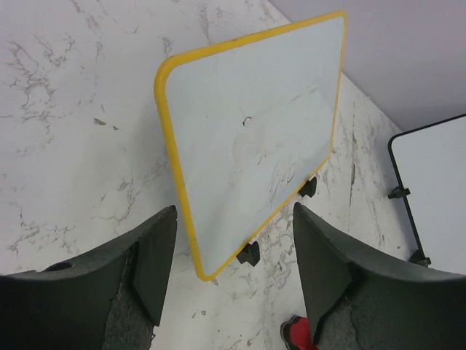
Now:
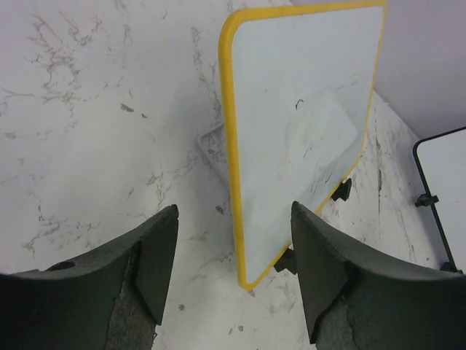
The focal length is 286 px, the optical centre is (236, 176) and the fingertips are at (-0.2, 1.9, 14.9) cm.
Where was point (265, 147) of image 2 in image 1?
[211, 162]
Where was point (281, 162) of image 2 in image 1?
[231, 172]
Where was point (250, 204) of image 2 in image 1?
[200, 210]
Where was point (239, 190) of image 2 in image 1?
[186, 201]
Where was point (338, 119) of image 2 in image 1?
[296, 127]
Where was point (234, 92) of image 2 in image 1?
[173, 124]
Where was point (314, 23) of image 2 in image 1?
[256, 51]
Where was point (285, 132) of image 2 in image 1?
[233, 147]
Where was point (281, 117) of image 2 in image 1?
[227, 136]
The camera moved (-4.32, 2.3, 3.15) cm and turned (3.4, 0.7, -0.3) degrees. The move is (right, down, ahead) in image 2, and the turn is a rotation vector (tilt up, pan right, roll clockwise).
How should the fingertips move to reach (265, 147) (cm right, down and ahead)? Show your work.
Match in image 1: (211, 162)
Lens distortion: small
With the camera's turn undone = (211, 162) rotated by (-3.4, -0.7, 0.3) degrees = (208, 179)
Parallax in x = 208 - 265 = -57 px
Pixels from centre = 208 - 236 = -28 px
Depth = (focal length * move right - pixels from centre * move ahead) / parallax = (286 * (-4.32) - (-28) * 3.15) / (-57) = (-1235.52 - (-88.2)) / (-57) = -1147.32 / (-57) = 20.1 cm
Right of the camera = (x - centre x) * depth / focal length = (265 - 236) * 20.1 / 286 = 2.0 cm
Down from the camera = (y - centre y) * depth / focal length = (147 - 176) * 20.1 / 286 = -2.0 cm
Offset = (right, down, depth) - fingertips = (2.0, -2.0, 20.1) - (-0.2, 1.9, 14.9) = (2.2, -3.9, 5.2) cm
Would the fingertips close on that exact spot? no
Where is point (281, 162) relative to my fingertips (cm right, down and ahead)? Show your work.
Match in image 1: (231, 172)
Lens distortion: small
With the camera's turn undone = (231, 172) rotated by (-3.4, -0.7, 0.3) degrees = (227, 189)
Parallax in x = 227 - 281 = -54 px
Pixels from centre = 227 - 236 = -9 px
Depth = (focal length * move right - pixels from centre * move ahead) / parallax = (286 * (-4.32) - (-9) * 3.15) / (-54) = (-1235.52 - (-28.35)) / (-54) = -1207.17 / (-54) = 22.4 cm
Right of the camera = (x - centre x) * depth / focal length = (281 - 236) * 22.4 / 286 = 3.5 cm
Down from the camera = (y - centre y) * depth / focal length = (162 - 176) * 22.4 / 286 = -1.1 cm
Offset = (right, down, depth) - fingertips = (3.5, -1.1, 22.4) - (-0.2, 1.9, 14.9) = (3.7, -3.0, 7.5) cm
Would the fingertips close on that exact spot? no
